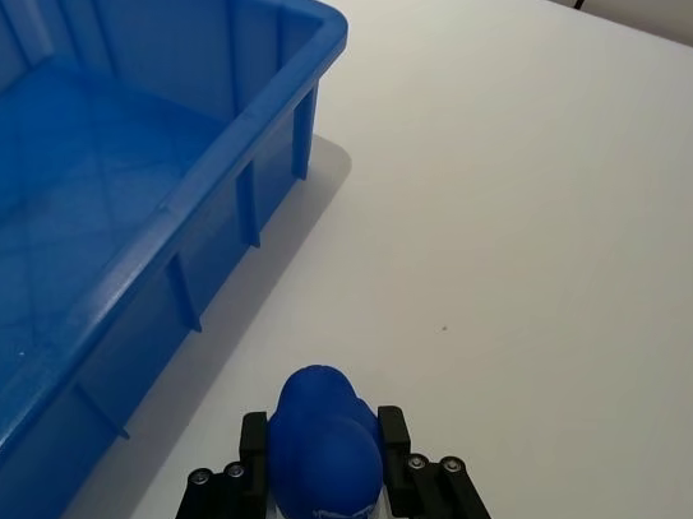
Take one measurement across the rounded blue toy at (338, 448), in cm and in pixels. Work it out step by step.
Actual size ~ 3.4 cm
Edge pixels: (269, 448), (379, 448)
Size in the image = 379 - 269 = 110 px
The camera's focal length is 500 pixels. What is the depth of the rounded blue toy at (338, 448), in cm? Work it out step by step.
Distance from the camera = focal length * actual size / size in the image = 500 * 3.4 / 110 = 15.5 cm
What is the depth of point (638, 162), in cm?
27.7
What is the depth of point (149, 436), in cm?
18.0
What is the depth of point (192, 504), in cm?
13.9
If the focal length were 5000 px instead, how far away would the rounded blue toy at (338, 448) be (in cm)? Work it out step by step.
Distance from the camera = focal length * actual size / size in the image = 5000 * 3.4 / 110 = 154.5 cm
